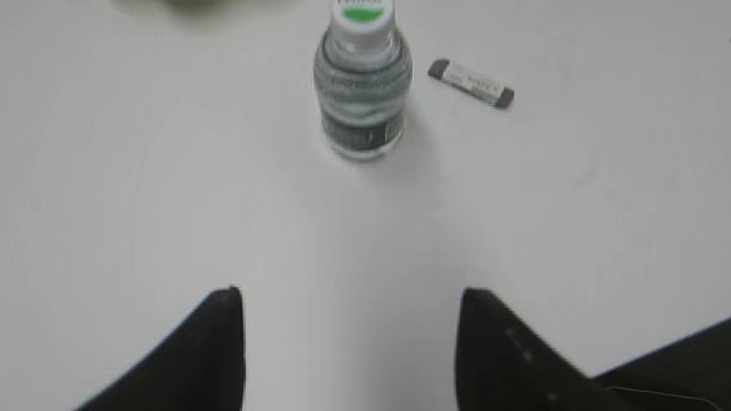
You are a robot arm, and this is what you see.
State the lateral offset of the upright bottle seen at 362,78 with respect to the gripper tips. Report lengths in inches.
Something like 0.4 inches to the right.
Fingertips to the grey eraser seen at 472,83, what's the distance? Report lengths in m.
I estimate 0.363 metres.
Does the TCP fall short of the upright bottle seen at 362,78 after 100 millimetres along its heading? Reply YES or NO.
YES
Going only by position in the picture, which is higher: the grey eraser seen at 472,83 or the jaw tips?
In the picture, the grey eraser seen at 472,83 appears higher than the jaw tips.
